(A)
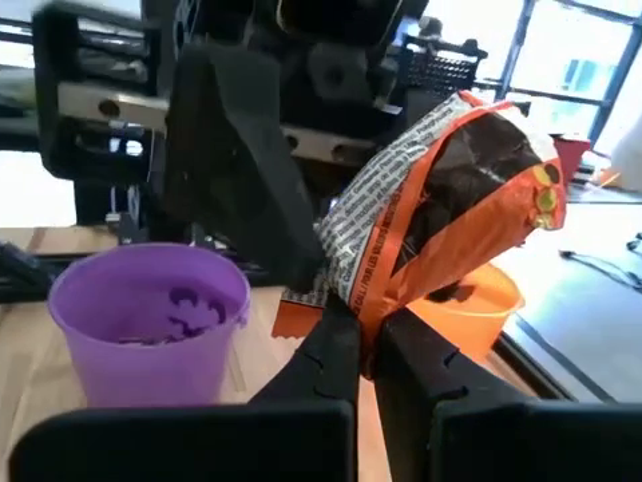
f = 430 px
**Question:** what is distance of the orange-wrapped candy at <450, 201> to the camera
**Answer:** 0.3 feet

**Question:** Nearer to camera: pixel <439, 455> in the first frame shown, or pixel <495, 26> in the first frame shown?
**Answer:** pixel <439, 455> in the first frame shown

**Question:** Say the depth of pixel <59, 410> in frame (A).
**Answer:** 1.2 feet

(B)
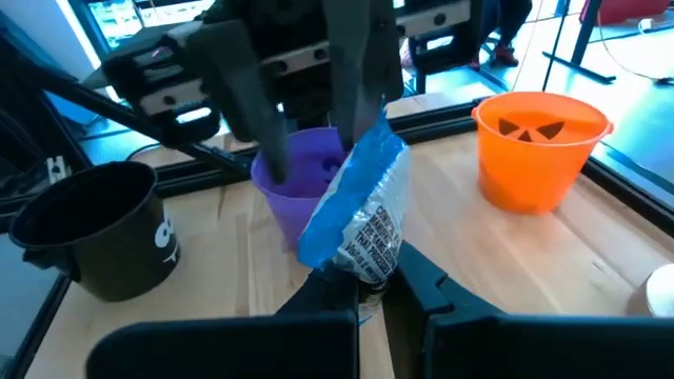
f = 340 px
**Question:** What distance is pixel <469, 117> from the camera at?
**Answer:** 2.1 feet

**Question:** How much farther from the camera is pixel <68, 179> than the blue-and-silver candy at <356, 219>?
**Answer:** 1.2 feet

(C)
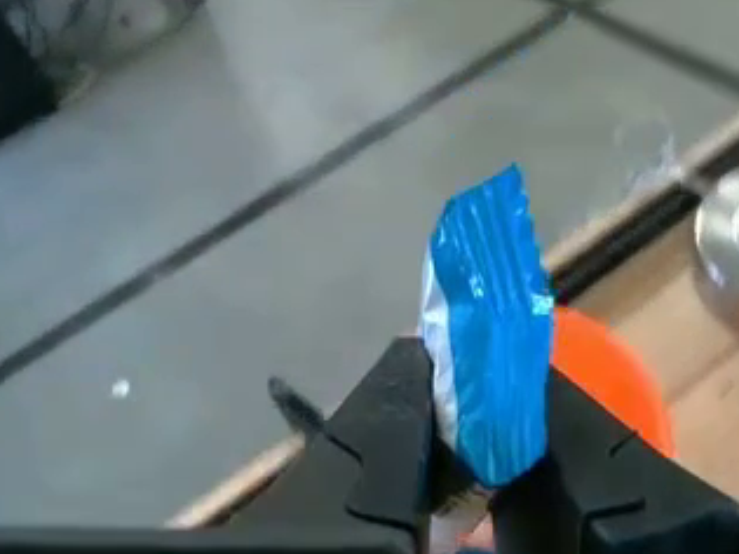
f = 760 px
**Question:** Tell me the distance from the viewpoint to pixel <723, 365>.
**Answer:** 1.5 feet

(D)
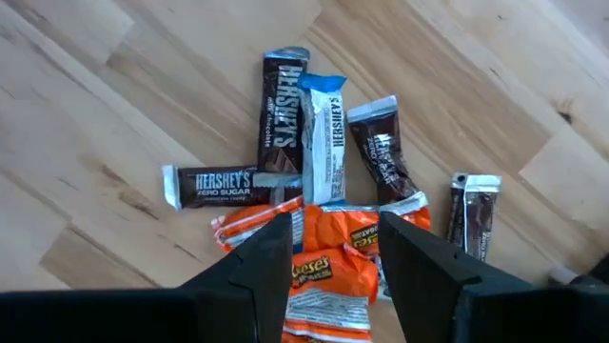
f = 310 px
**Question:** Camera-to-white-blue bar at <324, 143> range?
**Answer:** 0.6 feet

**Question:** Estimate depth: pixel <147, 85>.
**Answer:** 0.7 feet

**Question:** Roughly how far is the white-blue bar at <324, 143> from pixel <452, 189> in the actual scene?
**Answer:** 0.3 feet

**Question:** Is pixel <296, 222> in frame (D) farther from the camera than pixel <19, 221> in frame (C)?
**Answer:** nope

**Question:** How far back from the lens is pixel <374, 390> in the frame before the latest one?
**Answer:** 0.3 feet

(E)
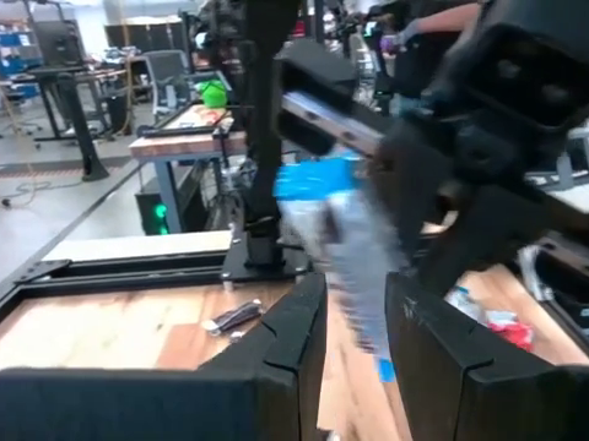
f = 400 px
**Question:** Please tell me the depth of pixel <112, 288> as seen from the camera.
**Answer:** 2.0 feet

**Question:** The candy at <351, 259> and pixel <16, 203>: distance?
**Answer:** 14.4 feet

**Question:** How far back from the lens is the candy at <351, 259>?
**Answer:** 0.4 feet

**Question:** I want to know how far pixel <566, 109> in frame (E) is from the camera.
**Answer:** 0.4 feet

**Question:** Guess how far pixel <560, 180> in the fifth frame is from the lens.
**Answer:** 6.2 feet

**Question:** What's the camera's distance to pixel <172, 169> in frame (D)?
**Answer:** 0.7 feet

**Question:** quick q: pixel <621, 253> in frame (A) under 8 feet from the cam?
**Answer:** nope

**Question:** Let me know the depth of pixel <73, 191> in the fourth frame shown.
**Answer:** 0.7 feet

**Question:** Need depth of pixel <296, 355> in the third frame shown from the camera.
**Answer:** 5.8 feet

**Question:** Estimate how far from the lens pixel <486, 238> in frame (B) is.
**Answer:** 1.4 feet

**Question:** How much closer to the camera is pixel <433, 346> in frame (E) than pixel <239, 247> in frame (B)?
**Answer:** 1.3 feet

